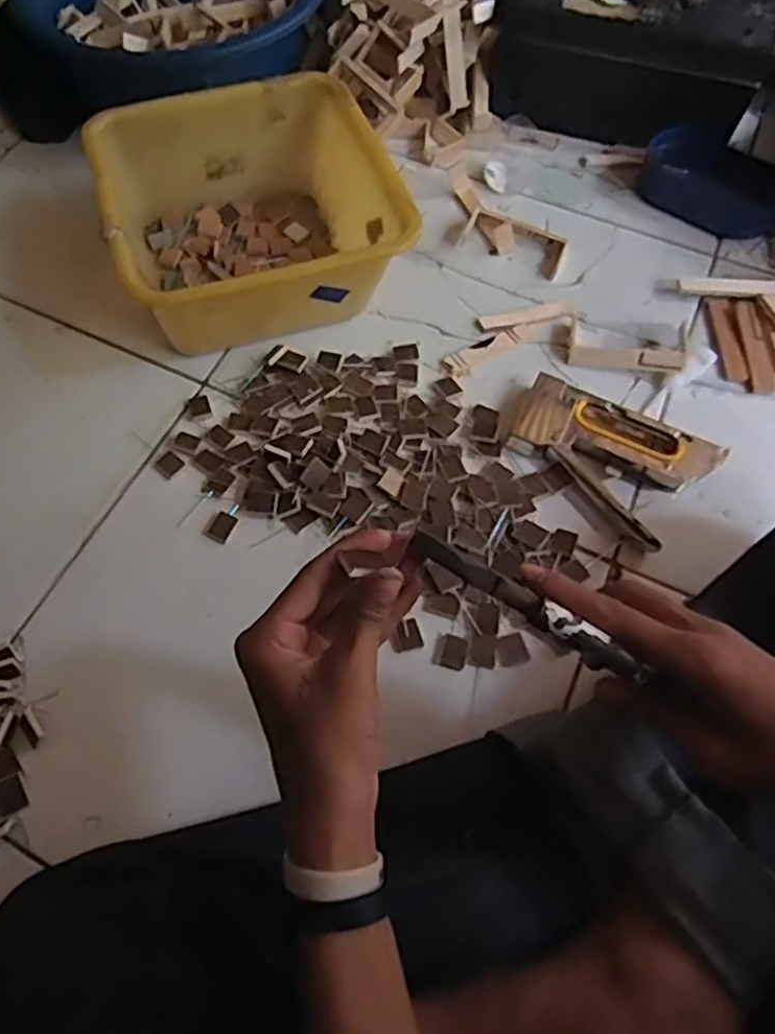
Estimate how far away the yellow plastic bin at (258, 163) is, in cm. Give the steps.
Edge pixels: (109, 252), (406, 182)
True span ≈ 30.0 cm
Span in the image = √((406 − 109)² + (252 − 182)²) = 305 px
Focal length ≈ 740 px
Distance = focal length × true span ÷ span in the image = 740 × 30.0 ÷ 305 = 72.8 cm
